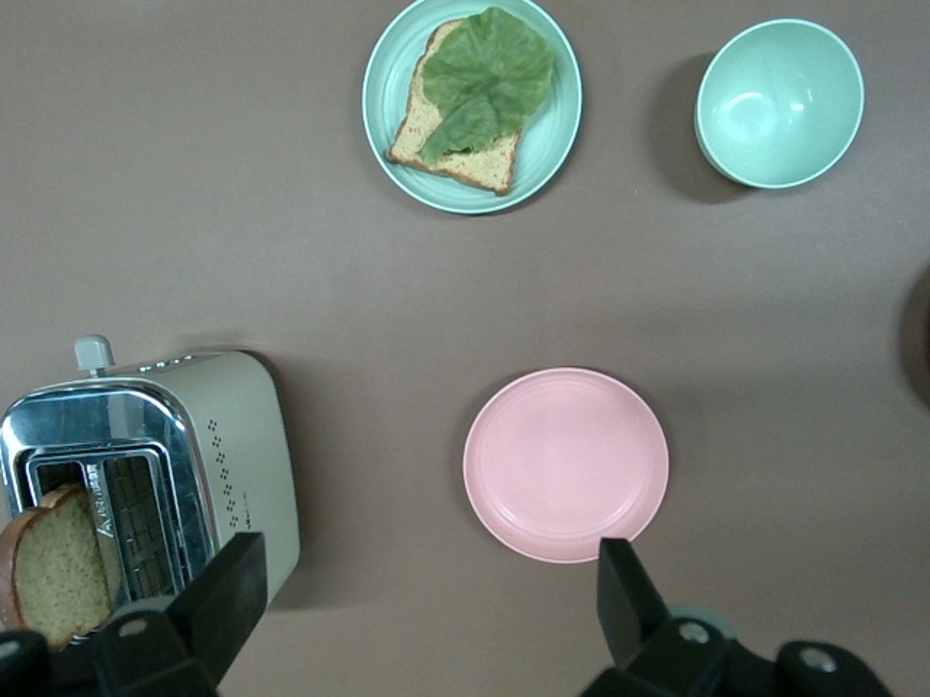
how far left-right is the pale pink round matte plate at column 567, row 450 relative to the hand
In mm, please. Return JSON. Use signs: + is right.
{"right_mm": 108}
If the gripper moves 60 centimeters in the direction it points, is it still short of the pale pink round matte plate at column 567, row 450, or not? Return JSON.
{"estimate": false}
